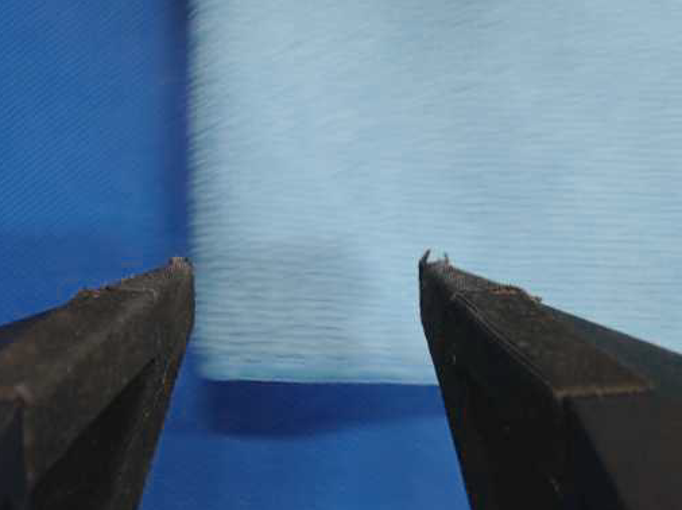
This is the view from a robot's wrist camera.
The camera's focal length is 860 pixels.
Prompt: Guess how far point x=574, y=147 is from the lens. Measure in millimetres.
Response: about 194 millimetres

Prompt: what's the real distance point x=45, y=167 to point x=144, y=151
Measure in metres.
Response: about 0.023 metres

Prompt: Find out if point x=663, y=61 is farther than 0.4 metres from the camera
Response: no

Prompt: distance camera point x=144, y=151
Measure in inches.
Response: about 7.5 inches

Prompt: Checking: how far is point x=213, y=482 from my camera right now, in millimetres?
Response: about 185 millimetres

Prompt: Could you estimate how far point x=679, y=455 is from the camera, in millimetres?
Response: about 76 millimetres

